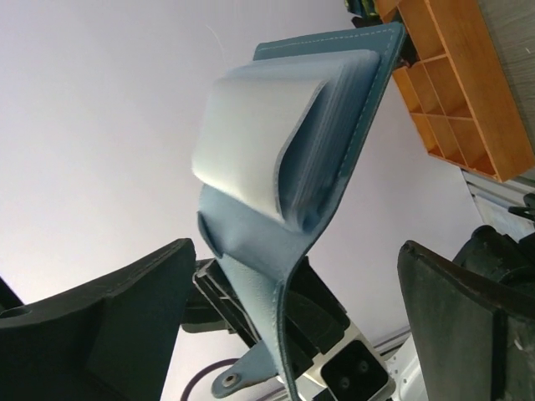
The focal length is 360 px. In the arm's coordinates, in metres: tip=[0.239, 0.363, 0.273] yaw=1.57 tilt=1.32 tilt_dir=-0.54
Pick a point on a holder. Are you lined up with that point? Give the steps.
Holder: at (302, 167)
Going straight down, the gripper lands at: (293, 248)
Gap right in the picture ≈ -0.031 m (as if seen from straight overhead; perspective puts the point's pixel right of the landing spot)
Gap up in the picture ≈ 0.011 m
Picture right, in the arm's axes = (cos(yaw), sin(yaw)) = (cos(1.57), sin(1.57)) = (0.001, 1.000)
Picture up, in the arm's axes = (-sin(yaw), cos(yaw)) = (-1.000, 0.001)
Move = gap right · picture right + gap up · picture up = -0.031 · (0.001, 1.000) + 0.011 · (-1.000, 0.001) = (-0.011, -0.031) m
New position = tip + move = (0.239, 0.363) + (-0.011, -0.031) = (0.228, 0.332) m
Distance to move = √((-0.011)² + (-0.031)²) = 0.033 m
Lined up (within 0.02 m)? 0.033 ≥ 0.02, so no
